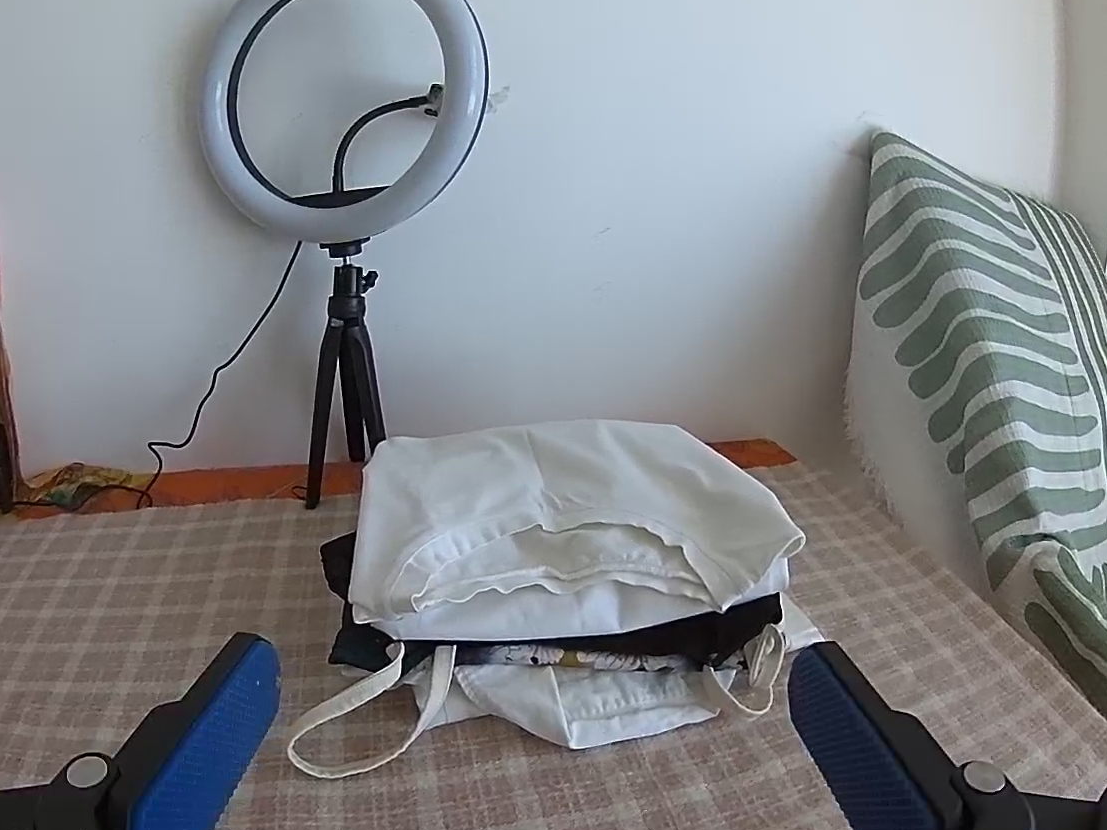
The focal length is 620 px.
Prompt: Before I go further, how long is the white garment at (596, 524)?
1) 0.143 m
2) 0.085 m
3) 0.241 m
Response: 3) 0.241 m

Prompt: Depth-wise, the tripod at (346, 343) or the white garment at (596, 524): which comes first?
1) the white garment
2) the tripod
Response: 1) the white garment

